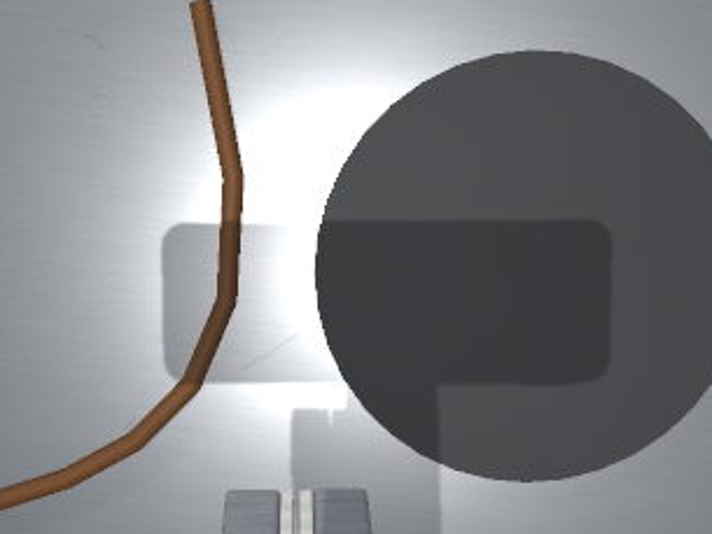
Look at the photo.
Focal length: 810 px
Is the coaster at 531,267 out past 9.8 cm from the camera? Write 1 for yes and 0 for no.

1

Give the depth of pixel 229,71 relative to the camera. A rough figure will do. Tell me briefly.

Measured from the camera, pixel 229,71 is 19 cm away.

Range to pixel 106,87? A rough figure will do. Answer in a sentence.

The distance between the camera and pixel 106,87 comes out to 19 cm.

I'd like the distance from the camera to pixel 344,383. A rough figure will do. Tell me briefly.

From the lens, pixel 344,383 is about 19 cm away.

